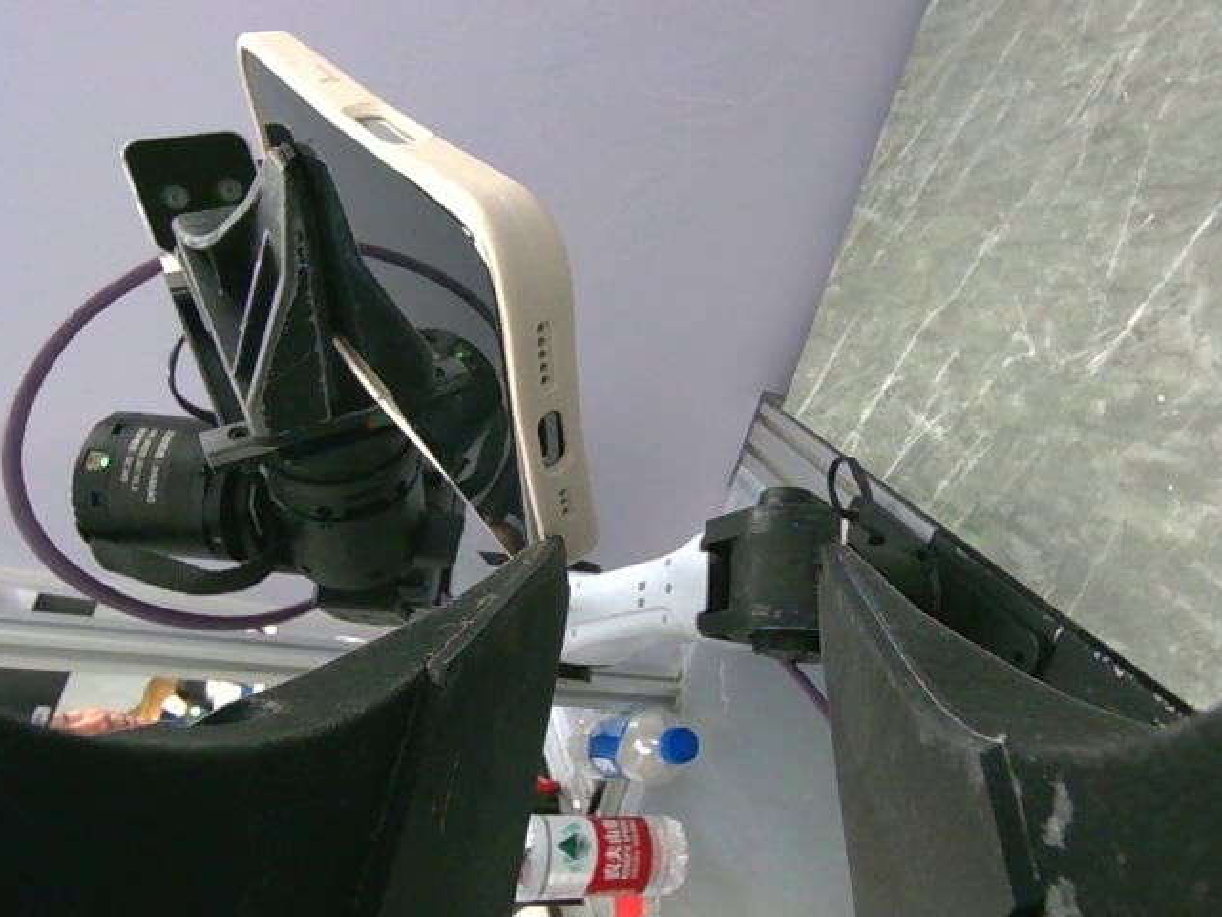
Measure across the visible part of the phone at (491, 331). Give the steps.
Actual size: about 10.0 cm
Opposite edges: (349, 79), (595, 517)
Apparent size = sqrt((595 - 349)^2 + (517 - 79)^2) = 502 px
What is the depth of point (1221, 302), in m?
0.38
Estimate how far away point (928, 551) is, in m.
0.52
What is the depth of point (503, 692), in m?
0.11
